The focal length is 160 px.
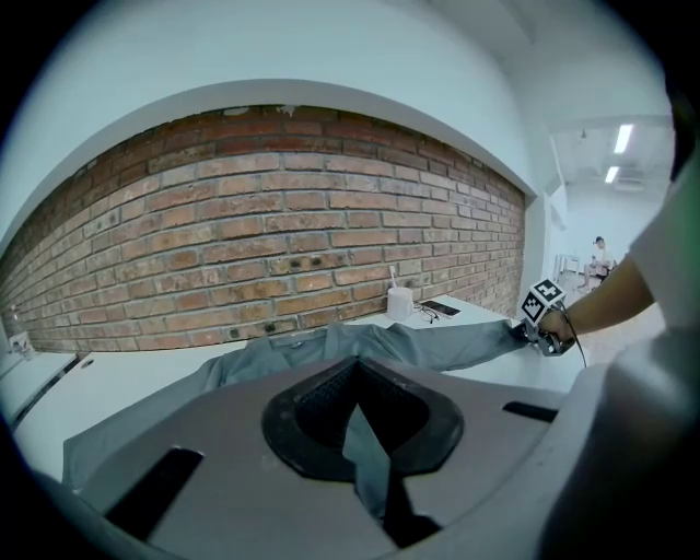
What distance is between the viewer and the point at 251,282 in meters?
0.413

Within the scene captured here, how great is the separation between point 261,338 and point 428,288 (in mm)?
638

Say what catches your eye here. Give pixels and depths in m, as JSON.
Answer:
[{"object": "robe", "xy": [328, 349], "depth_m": 0.391}]

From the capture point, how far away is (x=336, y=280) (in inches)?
19.90

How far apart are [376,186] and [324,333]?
0.494 metres

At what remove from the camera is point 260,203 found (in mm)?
385

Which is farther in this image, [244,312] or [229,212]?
[244,312]

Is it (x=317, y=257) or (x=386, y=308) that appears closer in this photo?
(x=317, y=257)

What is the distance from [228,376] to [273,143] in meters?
0.593

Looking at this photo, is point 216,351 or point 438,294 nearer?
point 216,351

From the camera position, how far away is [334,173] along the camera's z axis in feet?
1.443

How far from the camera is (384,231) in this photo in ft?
1.760

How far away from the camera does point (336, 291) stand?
51.2cm

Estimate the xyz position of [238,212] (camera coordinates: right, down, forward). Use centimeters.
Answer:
(-30.4, -17.3, 36.8)

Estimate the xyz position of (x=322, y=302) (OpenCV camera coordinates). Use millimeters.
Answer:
(-99, 76, 501)

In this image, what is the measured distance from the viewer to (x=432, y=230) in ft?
2.026

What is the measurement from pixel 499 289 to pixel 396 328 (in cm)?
109.0

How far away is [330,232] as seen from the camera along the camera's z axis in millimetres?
473
